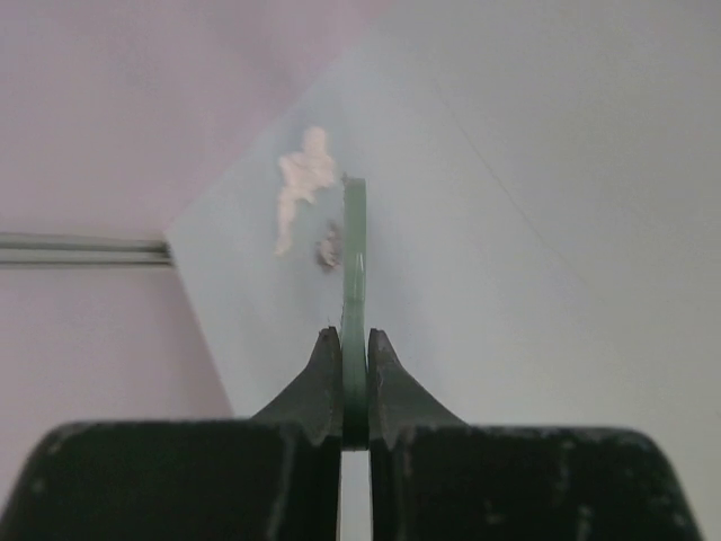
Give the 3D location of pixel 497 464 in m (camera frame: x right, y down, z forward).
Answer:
(0.012, 0.017, 0.038)

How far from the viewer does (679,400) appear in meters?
0.327

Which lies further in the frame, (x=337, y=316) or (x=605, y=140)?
(x=337, y=316)

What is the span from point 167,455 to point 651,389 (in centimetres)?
38.7

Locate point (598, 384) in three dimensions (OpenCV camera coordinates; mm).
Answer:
(190, 90, 354)

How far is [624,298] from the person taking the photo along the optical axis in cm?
34.3

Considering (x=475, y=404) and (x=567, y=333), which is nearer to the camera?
(x=567, y=333)

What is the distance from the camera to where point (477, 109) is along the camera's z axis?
0.397 m

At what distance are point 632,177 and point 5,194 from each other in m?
0.584

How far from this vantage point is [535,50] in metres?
0.371

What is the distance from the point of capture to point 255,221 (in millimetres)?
540

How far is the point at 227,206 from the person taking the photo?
1.850 feet

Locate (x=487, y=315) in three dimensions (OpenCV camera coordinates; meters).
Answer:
(0.111, 0.037, 0.399)

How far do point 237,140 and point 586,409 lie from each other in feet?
1.502

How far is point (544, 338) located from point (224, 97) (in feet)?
1.273

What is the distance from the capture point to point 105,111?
0.404m

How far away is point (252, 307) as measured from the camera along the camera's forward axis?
1.794 feet

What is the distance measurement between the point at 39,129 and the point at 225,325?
29.0cm

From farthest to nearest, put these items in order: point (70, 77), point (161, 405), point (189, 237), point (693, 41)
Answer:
point (189, 237), point (161, 405), point (70, 77), point (693, 41)

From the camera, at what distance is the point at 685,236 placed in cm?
32.2

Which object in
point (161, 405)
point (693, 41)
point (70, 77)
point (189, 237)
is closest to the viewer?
point (693, 41)

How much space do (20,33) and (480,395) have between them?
46.2 cm
